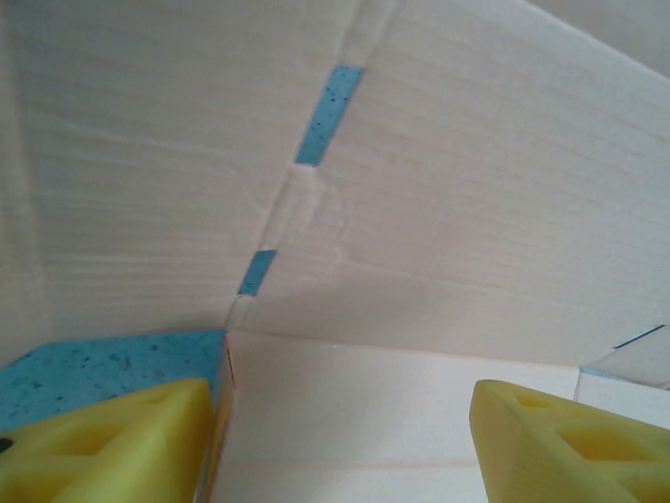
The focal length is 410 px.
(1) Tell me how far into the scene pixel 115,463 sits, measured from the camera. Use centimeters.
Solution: Roughly 5.8 centimeters.
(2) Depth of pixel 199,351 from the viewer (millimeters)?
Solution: Roughly 145 millimeters.
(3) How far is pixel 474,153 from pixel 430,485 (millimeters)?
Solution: Roughly 118 millimeters.
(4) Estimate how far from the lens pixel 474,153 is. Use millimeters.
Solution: Roughly 75 millimeters.
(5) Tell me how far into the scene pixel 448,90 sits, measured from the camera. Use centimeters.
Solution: Roughly 6.4 centimeters.
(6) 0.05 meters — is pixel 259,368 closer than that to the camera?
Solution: No.
